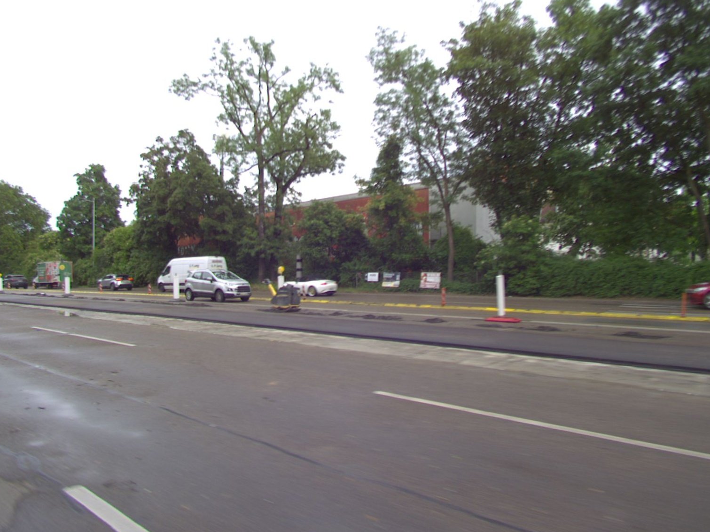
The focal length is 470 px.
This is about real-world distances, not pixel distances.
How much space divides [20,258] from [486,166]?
76727 mm

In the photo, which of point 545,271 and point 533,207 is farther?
point 533,207

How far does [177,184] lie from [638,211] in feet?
101

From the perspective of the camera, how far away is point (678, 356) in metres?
8.01

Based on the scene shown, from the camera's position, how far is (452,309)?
696 inches

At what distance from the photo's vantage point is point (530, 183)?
28.5m

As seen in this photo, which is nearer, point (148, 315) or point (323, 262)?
point (148, 315)

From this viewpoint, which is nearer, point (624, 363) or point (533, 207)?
point (624, 363)

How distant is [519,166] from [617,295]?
302 inches

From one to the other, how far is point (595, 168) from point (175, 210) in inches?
1119

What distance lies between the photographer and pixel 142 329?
1235cm

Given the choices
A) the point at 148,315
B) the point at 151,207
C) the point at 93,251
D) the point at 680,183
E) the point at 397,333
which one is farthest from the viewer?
the point at 93,251

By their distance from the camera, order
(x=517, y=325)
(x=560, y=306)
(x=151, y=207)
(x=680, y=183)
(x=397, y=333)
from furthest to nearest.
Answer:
(x=151, y=207) > (x=680, y=183) > (x=560, y=306) > (x=517, y=325) > (x=397, y=333)

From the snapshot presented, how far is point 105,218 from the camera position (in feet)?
186

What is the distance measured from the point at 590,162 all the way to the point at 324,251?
620 inches

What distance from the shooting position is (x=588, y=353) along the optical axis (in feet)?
27.5

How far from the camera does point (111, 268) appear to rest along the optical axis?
46.2m

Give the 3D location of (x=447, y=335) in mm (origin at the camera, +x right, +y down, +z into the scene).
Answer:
(1999, 1491, 10439)

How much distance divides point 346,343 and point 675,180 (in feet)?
62.5

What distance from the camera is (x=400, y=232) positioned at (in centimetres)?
2857

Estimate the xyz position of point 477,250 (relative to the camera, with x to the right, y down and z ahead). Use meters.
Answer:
(7.12, -0.89, 28.31)

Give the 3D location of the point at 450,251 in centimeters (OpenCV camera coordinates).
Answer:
(540, -77, 2743)

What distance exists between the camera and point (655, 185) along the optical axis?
2048 cm
